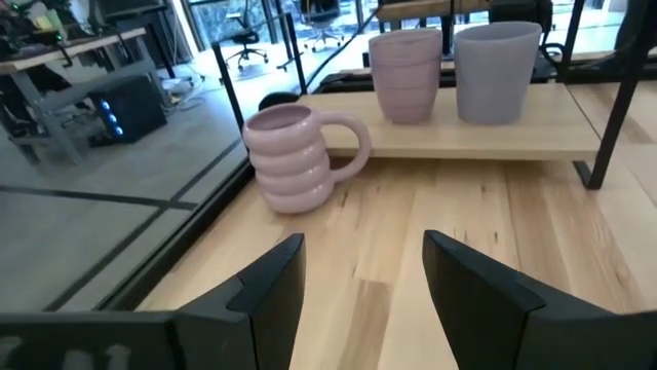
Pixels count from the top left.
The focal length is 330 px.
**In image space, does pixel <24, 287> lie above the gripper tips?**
No.

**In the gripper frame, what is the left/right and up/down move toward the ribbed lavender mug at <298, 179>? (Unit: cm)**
Left by 4.7 cm / down by 5.6 cm.

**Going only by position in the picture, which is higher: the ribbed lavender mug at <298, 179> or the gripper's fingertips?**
The ribbed lavender mug at <298, 179>.

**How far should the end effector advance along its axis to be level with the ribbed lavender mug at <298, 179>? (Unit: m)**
0.238 m.

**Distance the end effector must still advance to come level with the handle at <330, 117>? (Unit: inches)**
10.4 in.

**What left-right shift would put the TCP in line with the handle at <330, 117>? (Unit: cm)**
Left by 1.3 cm.

